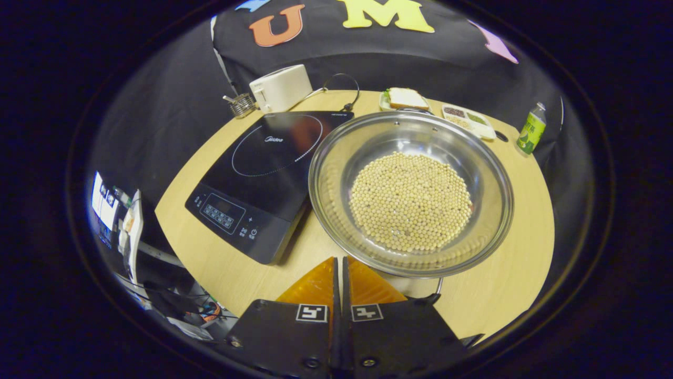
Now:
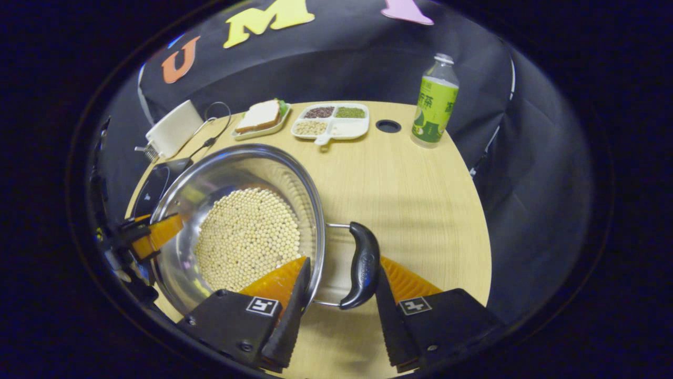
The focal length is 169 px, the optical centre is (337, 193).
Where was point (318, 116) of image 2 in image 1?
[456, 115]
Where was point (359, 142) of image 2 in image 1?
[491, 142]
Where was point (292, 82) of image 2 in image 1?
[413, 77]
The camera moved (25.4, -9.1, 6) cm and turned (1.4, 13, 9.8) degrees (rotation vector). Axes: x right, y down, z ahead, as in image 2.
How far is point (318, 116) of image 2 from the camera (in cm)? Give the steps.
In image 1: (456, 115)
Lens distortion: too large to triangulate
Depth ≈ 35.5 cm
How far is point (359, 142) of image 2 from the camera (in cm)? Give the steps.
In image 1: (491, 142)
Lens distortion: too large to triangulate
Depth ≈ 30.4 cm
